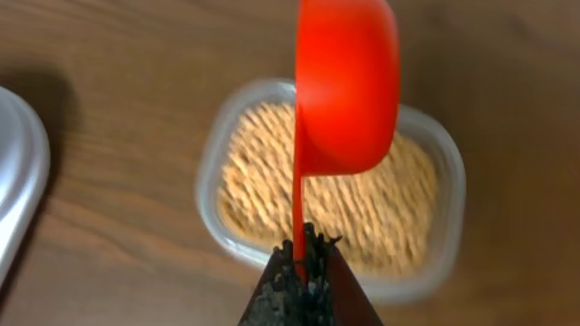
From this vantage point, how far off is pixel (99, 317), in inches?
12.0 in.
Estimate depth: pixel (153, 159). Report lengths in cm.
33.8 cm.
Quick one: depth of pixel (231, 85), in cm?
35.6 cm.
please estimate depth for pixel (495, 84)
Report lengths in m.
0.354 m.
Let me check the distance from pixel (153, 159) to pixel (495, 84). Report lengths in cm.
30.1 cm.
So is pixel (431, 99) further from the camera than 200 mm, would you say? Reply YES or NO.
YES.
